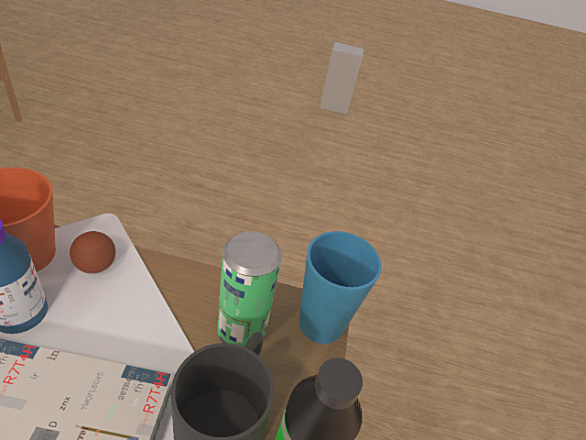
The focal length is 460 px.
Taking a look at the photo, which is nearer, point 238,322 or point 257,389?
point 257,389

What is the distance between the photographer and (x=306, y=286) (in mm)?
460

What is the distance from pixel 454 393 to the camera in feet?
4.678

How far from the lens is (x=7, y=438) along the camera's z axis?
1.214 feet

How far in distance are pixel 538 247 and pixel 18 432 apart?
2.057 m

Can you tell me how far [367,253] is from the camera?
1.540 ft

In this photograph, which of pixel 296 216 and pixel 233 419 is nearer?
pixel 233 419

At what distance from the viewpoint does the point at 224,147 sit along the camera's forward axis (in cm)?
214.0

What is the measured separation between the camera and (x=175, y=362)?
1.520 ft

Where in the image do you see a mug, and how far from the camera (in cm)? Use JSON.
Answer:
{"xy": [222, 393], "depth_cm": 44.4}

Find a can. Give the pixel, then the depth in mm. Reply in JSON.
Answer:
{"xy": [247, 286], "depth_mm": 405}

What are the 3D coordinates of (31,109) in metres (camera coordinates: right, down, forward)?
(-1.204, -0.508, 2.116)

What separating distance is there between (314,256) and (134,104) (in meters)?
2.058

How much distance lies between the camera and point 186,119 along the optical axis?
7.381ft

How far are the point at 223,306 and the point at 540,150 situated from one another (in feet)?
8.573

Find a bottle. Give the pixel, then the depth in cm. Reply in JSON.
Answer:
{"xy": [325, 404], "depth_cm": 30.2}

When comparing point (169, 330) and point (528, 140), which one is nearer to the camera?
point (169, 330)

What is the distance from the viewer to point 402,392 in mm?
1401

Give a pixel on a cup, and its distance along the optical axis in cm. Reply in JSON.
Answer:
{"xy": [341, 269], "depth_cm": 50.2}

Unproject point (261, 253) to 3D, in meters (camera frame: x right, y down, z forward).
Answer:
(-0.028, 0.030, 0.410)

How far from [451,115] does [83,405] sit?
266.6 centimetres
